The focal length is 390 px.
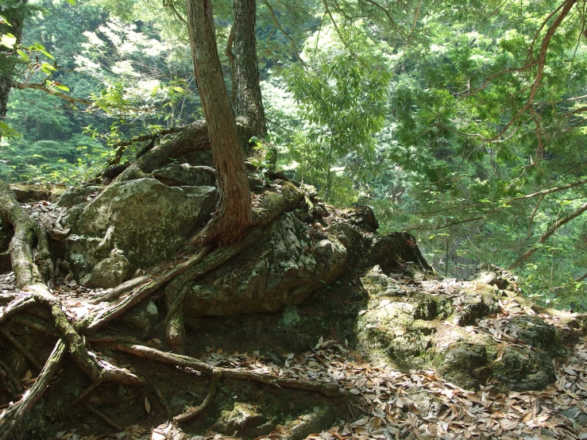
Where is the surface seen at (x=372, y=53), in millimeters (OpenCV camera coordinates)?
(2670, -5594, 13078)

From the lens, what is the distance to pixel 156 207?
395 cm

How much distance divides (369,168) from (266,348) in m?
5.38

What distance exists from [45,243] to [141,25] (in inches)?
939

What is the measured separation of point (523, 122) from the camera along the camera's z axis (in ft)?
20.7

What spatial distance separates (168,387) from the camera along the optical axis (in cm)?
299

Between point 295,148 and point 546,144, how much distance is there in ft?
12.7

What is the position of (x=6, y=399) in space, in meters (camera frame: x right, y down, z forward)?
(-1.91, 1.19, 2.59)

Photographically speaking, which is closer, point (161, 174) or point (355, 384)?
point (355, 384)

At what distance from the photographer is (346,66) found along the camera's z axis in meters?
5.99

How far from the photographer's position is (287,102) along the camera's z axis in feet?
52.1

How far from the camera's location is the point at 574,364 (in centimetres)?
382

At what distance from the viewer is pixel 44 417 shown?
2.61 meters

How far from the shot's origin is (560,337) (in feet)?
13.5

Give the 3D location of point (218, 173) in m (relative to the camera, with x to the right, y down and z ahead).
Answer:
(-0.68, -0.42, 3.50)

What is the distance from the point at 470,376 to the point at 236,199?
8.68 ft

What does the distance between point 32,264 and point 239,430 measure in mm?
2230

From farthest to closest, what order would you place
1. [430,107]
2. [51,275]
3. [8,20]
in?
[430,107], [8,20], [51,275]

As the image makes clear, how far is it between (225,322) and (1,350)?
68.9 inches

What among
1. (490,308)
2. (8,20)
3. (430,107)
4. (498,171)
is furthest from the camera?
(498,171)

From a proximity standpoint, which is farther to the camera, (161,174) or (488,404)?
(161,174)

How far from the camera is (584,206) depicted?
5715mm

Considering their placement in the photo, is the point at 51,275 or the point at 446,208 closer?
the point at 51,275
